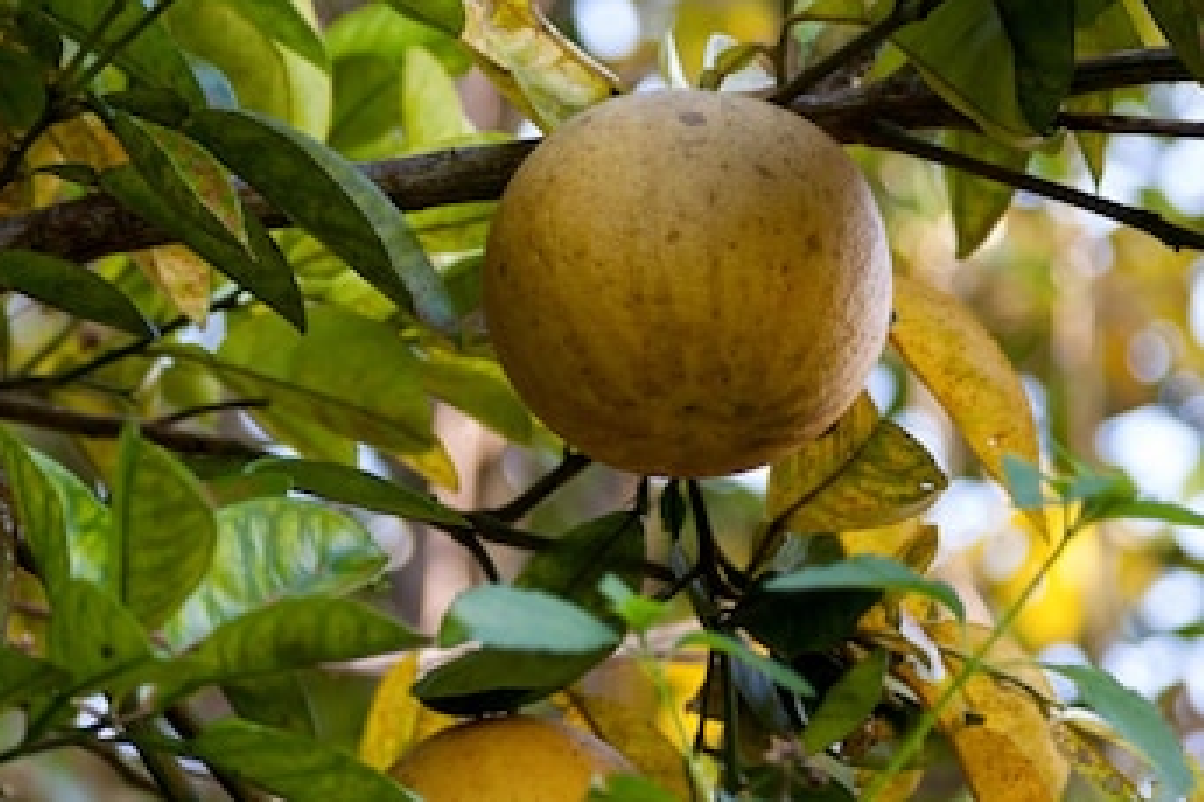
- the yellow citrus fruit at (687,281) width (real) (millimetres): 101
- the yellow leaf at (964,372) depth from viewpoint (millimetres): 1205
